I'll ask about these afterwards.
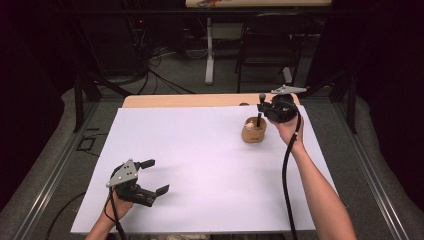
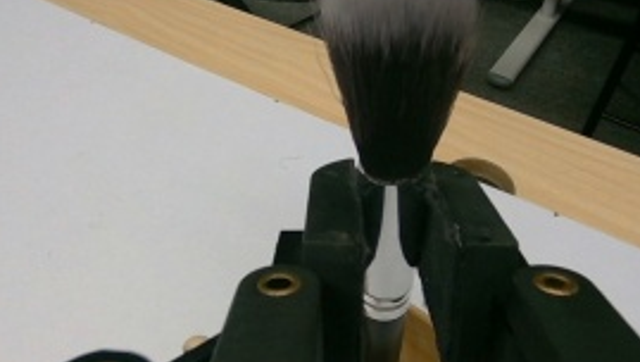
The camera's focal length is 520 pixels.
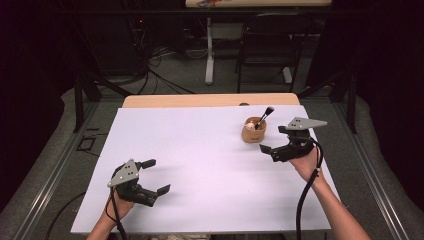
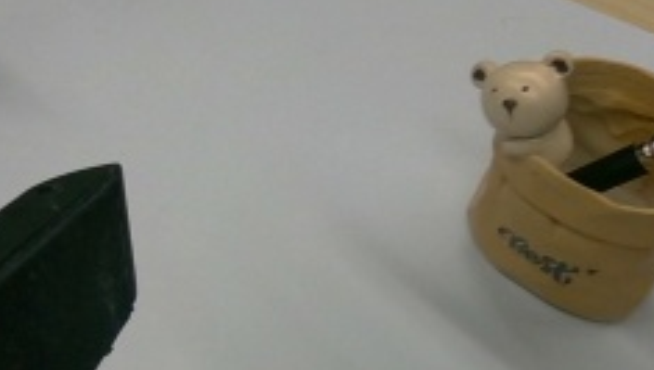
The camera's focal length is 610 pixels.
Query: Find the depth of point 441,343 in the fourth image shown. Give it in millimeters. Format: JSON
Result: {"value_mm": 240}
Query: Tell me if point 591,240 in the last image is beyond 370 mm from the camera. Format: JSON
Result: {"value": false}
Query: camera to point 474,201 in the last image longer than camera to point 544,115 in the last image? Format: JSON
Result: {"value": true}
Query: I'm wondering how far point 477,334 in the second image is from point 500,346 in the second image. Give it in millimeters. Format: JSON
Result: {"value_mm": 4}
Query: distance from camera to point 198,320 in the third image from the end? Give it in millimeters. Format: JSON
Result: {"value_mm": 263}
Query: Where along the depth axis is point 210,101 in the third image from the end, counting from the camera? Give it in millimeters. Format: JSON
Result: {"value_mm": 374}
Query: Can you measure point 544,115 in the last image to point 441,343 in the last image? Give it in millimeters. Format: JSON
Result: {"value_mm": 103}
